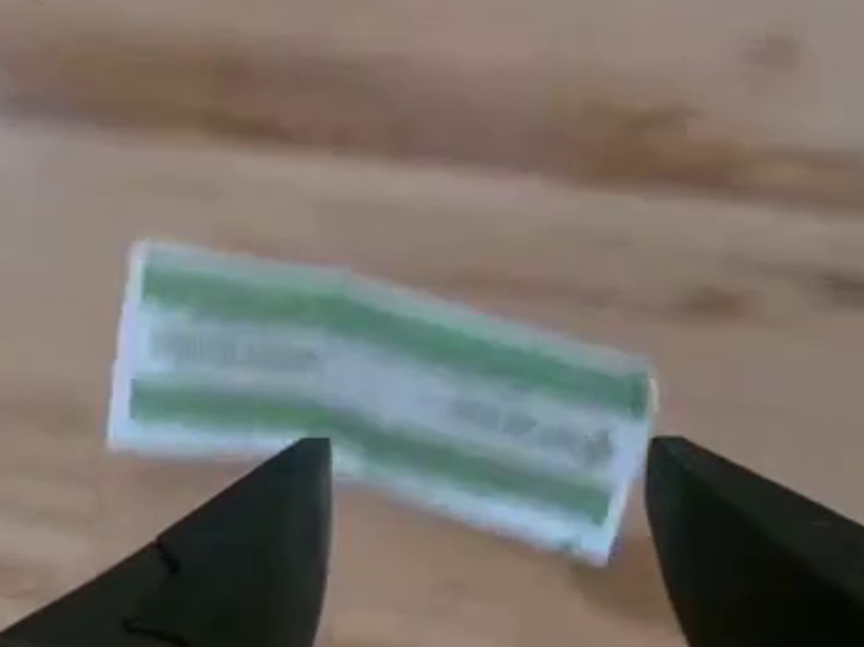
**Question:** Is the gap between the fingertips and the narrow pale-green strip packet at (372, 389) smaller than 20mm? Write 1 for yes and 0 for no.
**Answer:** 0

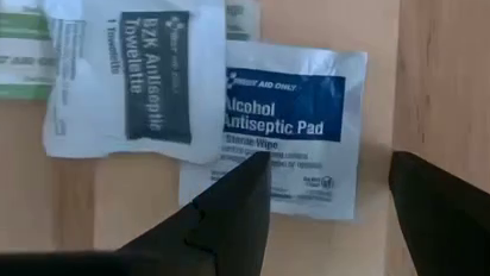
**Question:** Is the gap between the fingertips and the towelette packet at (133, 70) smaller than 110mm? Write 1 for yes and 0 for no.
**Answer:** 1

